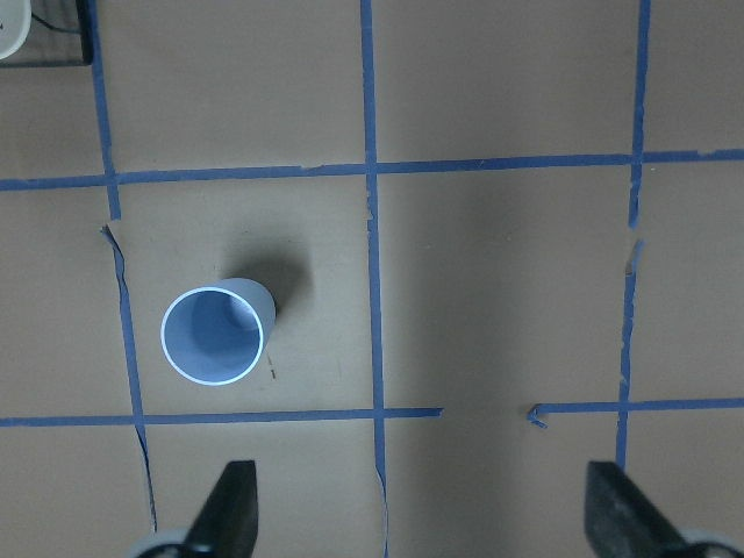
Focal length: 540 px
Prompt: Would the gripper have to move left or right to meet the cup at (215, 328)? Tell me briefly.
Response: The cup at (215, 328) lies to the gripper's left.

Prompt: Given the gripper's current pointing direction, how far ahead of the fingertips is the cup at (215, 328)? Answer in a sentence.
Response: The fingertips would come level with the cup at (215, 328) after a forward move of 342 millimeters.

